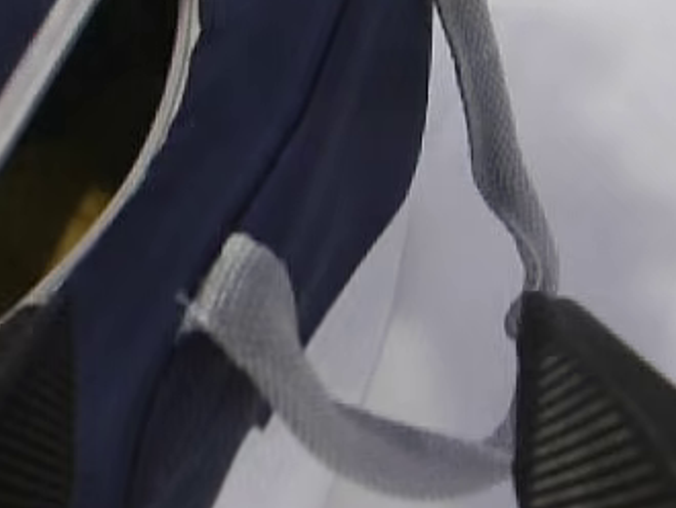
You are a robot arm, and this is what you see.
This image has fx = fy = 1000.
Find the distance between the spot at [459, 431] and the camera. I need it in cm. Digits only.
39.1
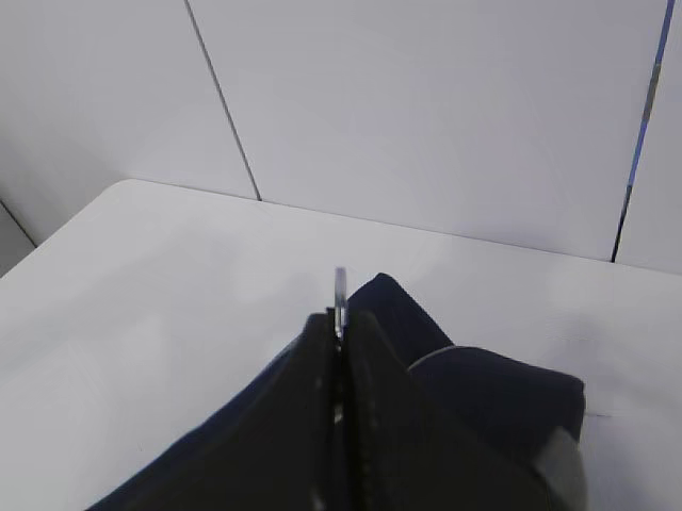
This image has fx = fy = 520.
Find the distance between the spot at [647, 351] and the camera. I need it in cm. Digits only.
43.0
